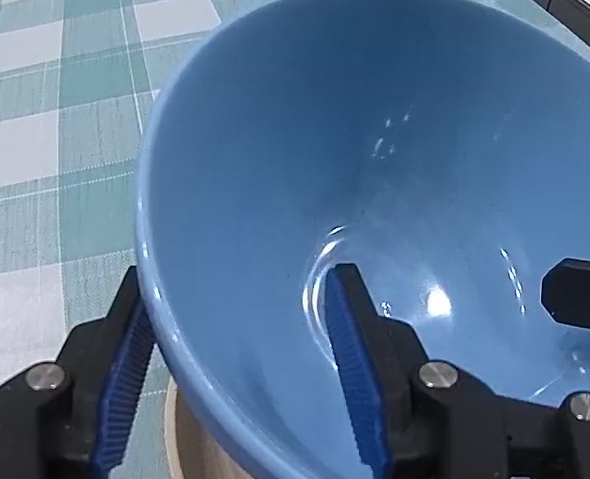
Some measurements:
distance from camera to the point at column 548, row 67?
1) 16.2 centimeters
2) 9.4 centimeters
1
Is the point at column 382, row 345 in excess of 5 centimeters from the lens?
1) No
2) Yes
2
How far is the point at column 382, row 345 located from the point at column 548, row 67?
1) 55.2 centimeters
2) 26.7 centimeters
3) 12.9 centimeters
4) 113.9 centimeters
3
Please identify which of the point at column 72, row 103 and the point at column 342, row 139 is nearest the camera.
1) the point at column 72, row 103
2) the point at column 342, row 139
2
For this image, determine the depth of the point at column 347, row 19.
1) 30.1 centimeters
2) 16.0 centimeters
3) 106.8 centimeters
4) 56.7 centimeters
2
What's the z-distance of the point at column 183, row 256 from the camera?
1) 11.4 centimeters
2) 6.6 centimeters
1
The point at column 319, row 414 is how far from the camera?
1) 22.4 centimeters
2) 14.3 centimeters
2
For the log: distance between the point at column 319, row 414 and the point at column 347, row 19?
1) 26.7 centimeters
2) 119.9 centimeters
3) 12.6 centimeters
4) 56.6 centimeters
3
